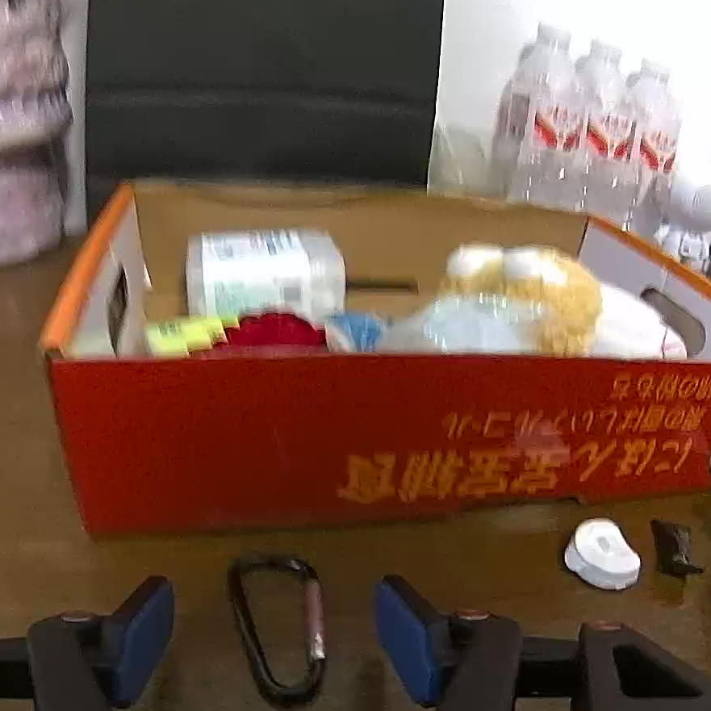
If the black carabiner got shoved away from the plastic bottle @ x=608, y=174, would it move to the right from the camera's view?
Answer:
no
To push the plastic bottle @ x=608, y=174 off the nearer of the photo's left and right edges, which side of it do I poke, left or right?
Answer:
left
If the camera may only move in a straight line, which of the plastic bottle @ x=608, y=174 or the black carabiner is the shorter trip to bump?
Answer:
the black carabiner
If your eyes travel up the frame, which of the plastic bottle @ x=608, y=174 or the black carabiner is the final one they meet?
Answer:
the plastic bottle
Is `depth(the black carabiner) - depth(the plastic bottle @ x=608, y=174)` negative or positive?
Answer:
negative
